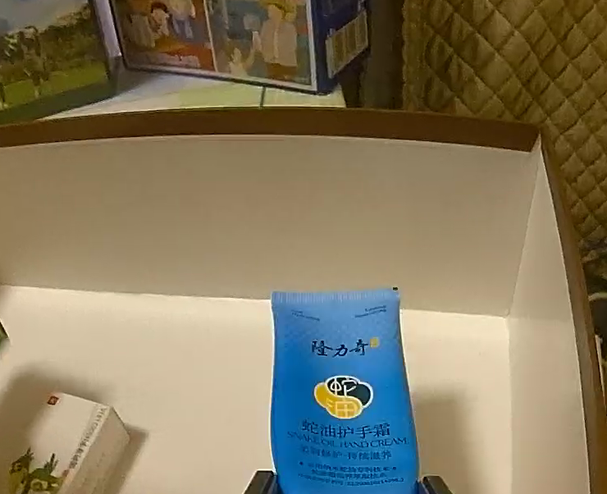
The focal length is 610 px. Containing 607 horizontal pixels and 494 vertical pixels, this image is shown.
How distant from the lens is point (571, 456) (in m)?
0.155

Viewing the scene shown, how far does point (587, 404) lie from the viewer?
0.148 m

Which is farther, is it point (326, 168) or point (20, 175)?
point (20, 175)

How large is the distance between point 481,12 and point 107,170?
0.415 m

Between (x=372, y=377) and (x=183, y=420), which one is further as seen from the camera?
(x=183, y=420)

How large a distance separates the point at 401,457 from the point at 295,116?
0.164m

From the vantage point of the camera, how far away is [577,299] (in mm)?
175

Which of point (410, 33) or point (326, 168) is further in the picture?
point (410, 33)

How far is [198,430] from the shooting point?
11.08 inches

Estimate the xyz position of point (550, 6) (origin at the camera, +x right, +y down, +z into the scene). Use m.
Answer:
(0.236, -0.246, 0.542)

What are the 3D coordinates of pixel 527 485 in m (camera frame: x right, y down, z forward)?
(0.087, 0.091, 0.215)

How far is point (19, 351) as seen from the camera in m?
0.328

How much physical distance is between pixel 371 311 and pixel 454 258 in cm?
11.4

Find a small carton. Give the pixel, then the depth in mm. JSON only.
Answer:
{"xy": [64, 473], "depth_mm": 240}

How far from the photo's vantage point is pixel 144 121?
0.906ft

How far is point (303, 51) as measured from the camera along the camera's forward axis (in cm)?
48.5

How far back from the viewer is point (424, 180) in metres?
0.264

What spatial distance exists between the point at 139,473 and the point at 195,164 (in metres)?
0.145

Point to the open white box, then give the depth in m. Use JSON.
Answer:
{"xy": [220, 202], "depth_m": 0.295}
